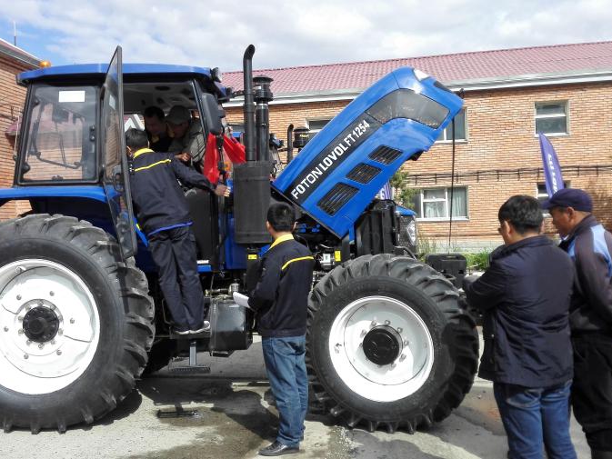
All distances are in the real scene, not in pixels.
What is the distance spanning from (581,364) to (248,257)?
2.32 metres

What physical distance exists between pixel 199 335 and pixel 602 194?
16.0 meters

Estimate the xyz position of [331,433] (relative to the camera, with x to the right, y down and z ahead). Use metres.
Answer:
(0.17, 1.37, 4.04)

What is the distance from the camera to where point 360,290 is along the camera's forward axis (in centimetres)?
407

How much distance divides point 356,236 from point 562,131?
14.6 m

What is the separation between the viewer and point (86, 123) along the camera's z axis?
450 cm

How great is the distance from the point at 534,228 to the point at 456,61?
1967 cm

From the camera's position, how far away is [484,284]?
9.74 ft

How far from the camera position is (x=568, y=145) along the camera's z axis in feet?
57.2

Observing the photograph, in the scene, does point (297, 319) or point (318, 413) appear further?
point (318, 413)

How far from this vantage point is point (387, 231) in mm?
4915

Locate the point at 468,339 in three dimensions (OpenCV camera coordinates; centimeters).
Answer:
(105, 71, 392)

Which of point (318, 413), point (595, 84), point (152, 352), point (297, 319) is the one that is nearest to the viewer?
point (297, 319)

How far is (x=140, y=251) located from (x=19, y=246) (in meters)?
0.89

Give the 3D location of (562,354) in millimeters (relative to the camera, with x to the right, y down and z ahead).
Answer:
(1223, 595, 2925)

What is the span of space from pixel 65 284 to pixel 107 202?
657 millimetres

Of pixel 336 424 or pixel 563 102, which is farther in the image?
pixel 563 102

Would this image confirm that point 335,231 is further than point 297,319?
Yes

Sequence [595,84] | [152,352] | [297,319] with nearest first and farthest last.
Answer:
1. [297,319]
2. [152,352]
3. [595,84]

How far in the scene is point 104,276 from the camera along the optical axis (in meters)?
3.99

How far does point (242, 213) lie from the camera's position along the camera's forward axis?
4.38 metres

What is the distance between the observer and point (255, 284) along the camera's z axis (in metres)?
3.84

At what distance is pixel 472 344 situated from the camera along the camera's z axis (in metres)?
3.92
